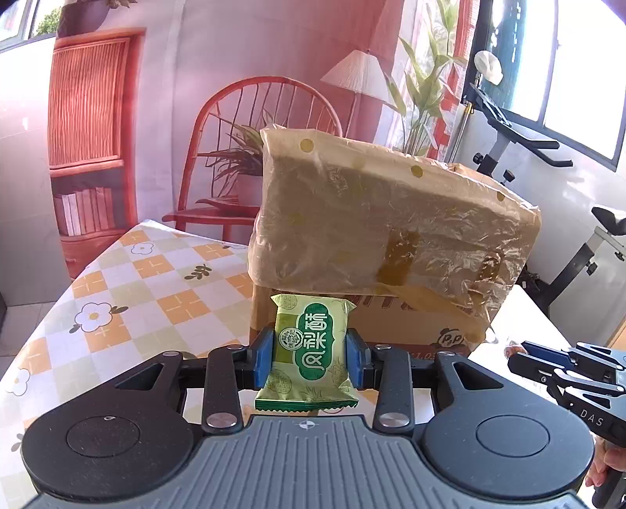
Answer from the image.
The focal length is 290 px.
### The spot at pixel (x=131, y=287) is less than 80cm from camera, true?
Yes

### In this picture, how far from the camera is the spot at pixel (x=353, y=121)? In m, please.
0.732m

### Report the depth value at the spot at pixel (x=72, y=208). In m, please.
0.482m

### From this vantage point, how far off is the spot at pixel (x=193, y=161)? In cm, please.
59.8cm

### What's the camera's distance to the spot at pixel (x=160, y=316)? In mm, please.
330mm

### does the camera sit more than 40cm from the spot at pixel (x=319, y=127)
Yes

